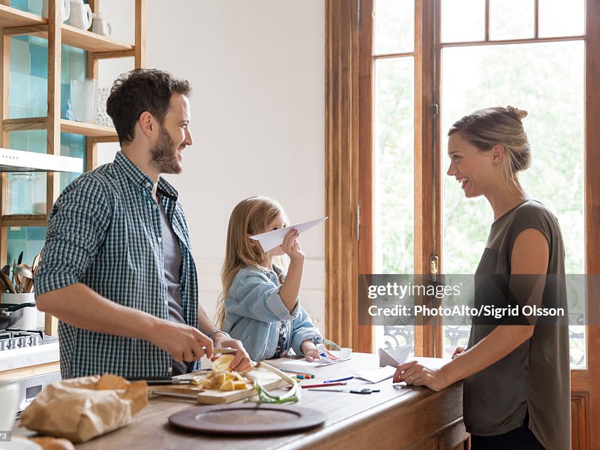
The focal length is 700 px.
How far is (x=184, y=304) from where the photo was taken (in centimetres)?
194

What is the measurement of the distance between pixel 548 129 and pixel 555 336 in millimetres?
2083

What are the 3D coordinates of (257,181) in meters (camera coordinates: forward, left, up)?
(4.00, 0.24, 0.25)

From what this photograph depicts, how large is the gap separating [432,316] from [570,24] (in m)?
1.66

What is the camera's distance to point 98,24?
3.39m

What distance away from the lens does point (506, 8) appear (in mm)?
3654

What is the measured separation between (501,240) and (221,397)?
0.83 m

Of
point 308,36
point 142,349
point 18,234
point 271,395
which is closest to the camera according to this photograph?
point 271,395

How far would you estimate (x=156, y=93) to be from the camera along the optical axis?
190cm

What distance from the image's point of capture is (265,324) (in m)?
2.27

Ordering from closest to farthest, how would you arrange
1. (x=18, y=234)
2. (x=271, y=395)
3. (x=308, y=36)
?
(x=271, y=395)
(x=18, y=234)
(x=308, y=36)

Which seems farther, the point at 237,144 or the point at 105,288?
the point at 237,144

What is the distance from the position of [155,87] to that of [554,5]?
2492 millimetres

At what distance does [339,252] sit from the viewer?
12.6ft

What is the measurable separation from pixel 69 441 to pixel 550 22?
328cm

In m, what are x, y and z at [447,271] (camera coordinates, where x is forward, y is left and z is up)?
(3.76, -0.79, -0.25)

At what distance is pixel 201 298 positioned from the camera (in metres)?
4.08

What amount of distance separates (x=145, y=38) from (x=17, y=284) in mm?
1388

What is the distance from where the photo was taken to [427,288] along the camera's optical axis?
3840 mm

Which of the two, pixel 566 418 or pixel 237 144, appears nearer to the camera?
pixel 566 418

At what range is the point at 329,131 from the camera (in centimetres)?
386

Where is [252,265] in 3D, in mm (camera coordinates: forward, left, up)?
(2440, 165, -140)

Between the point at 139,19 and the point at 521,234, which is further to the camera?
the point at 139,19
